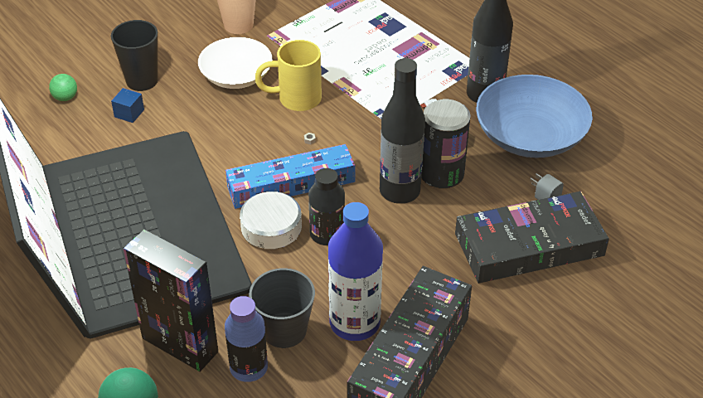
the bowl near (533, 115) distance to camera (m): 1.8
the block near (128, 105) range from camera (m): 1.7
distance from the bowl near (533, 115) to the block near (128, 105) (m): 0.6
the point at (452, 130) distance from viewpoint (m): 1.6
the box near (530, 236) camera distance (m): 1.5
the point at (388, 36) depth (from camera) (m): 1.9
distance from camera to the point at (569, 148) (m): 1.7
